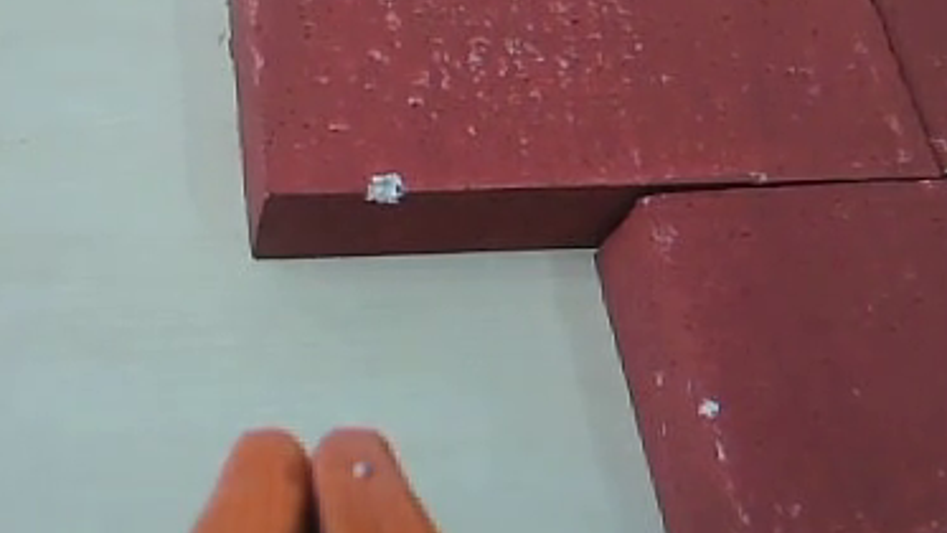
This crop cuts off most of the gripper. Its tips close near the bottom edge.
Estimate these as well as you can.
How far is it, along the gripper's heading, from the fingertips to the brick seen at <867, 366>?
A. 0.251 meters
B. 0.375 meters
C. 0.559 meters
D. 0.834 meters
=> A
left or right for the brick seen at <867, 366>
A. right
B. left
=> A
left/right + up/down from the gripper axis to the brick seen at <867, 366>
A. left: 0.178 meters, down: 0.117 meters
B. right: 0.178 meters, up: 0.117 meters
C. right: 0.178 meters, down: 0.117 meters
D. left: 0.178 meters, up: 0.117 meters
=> C
